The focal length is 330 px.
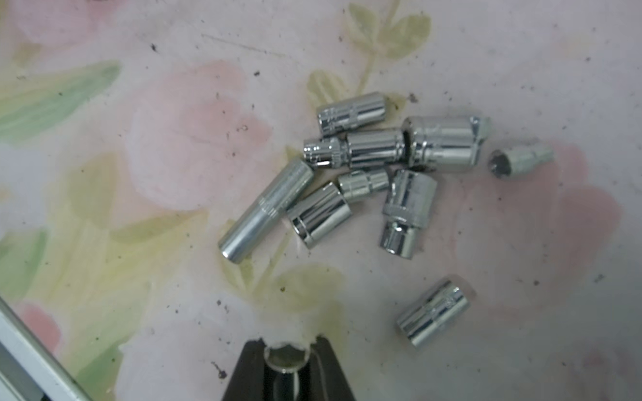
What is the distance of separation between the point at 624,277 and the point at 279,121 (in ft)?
0.482

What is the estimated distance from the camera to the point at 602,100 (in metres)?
0.144

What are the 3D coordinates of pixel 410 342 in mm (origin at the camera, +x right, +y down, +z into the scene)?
(34, 52, 139)

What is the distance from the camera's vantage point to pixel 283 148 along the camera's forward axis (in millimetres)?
137

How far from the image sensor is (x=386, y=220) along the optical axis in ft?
0.455

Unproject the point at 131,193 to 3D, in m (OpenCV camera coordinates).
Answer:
(-0.083, -0.003, 0.133)

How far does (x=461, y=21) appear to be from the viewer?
14.2 cm

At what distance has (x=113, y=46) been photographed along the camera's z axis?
133mm

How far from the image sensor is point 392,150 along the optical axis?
0.127m

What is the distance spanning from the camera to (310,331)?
0.448ft

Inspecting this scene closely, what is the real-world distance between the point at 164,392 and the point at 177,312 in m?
0.030

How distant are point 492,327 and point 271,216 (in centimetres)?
9.6

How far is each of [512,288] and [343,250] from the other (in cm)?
6.7

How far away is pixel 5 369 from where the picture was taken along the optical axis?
0.429 feet

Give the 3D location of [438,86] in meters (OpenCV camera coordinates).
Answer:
(0.048, -0.045, 0.141)

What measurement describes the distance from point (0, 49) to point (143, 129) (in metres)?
0.080

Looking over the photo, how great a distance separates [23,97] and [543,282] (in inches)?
9.23

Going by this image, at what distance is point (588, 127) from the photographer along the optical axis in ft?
0.472
